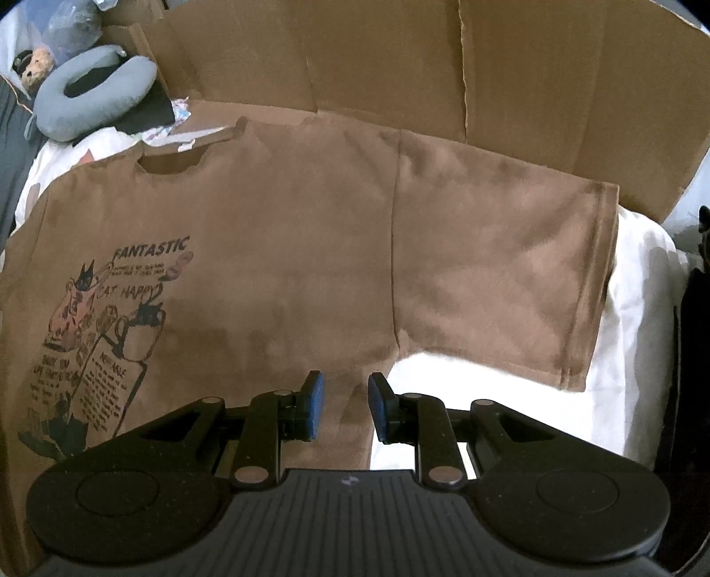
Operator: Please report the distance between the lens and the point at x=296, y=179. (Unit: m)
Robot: 0.278 m
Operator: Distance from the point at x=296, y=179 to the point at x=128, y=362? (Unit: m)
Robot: 0.216 m
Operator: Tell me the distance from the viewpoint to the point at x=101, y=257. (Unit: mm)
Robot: 284 mm
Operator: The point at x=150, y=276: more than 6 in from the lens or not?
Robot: yes
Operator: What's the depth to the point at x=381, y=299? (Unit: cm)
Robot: 20.6 cm
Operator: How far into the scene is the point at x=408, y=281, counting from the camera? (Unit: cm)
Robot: 20.9 cm
